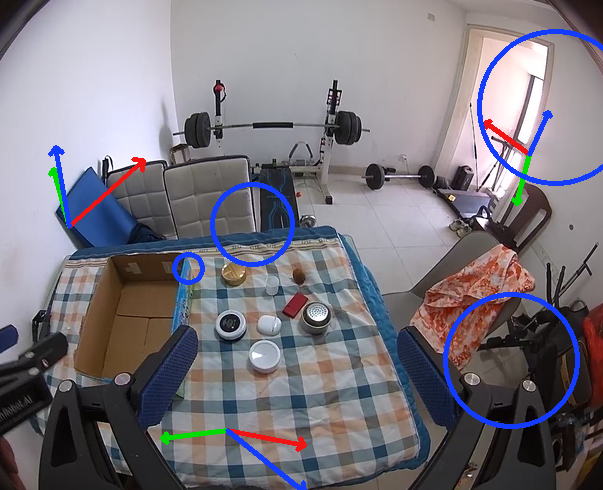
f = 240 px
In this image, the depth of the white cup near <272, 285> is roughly 621 mm.
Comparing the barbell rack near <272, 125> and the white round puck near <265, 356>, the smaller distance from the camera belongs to the white round puck.
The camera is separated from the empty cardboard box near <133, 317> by 515 mm.
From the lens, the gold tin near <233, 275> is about 633 mm away.
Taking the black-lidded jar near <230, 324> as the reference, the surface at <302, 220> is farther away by 1377 mm.
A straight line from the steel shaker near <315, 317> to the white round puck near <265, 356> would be 145 mm long.
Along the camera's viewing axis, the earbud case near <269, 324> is 553 mm out.
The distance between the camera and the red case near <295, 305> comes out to 602 mm.
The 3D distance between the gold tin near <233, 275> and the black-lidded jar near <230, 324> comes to 150 mm.
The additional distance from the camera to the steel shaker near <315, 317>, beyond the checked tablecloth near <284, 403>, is 112 mm.
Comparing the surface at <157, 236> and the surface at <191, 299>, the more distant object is the surface at <157, 236>.
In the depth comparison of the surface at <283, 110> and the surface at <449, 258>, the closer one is the surface at <449, 258>.
